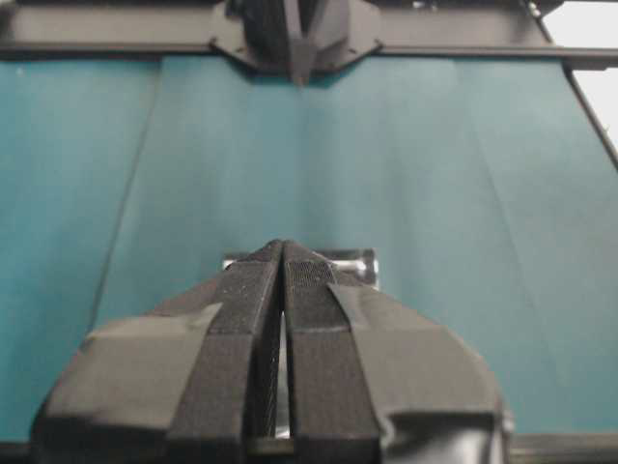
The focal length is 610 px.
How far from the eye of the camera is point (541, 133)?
0.71 m

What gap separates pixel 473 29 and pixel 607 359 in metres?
0.58

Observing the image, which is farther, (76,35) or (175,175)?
(76,35)

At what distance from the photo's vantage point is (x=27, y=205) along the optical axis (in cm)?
60.7

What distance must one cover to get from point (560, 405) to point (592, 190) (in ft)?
0.89

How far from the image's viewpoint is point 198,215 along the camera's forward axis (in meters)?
0.59

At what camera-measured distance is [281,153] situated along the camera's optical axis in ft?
2.17

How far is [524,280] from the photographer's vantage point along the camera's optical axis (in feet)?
1.76

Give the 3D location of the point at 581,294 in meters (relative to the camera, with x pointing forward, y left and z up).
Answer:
(0.532, -0.247, -0.057)

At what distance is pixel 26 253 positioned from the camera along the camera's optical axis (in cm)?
56.0

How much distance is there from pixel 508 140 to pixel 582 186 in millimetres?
97

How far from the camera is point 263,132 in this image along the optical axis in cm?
69.0

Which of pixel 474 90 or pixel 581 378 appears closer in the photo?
pixel 581 378

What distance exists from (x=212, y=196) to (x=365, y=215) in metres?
0.15

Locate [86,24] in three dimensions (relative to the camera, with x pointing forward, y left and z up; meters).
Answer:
(0.896, 0.309, 0.298)

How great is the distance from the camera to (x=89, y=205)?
1.995ft

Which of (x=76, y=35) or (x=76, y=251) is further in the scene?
(x=76, y=35)

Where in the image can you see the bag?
(352, 262)
